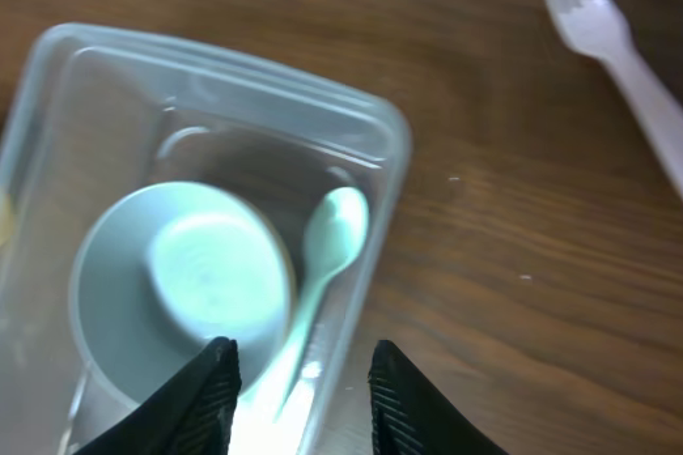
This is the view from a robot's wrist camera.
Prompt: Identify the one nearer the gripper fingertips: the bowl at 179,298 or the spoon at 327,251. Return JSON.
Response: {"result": "spoon"}

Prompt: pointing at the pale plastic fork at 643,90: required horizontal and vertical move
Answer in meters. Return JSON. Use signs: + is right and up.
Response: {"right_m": 0.18, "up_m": 0.04}

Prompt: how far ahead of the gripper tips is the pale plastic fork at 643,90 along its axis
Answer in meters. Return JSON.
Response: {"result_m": 0.16}

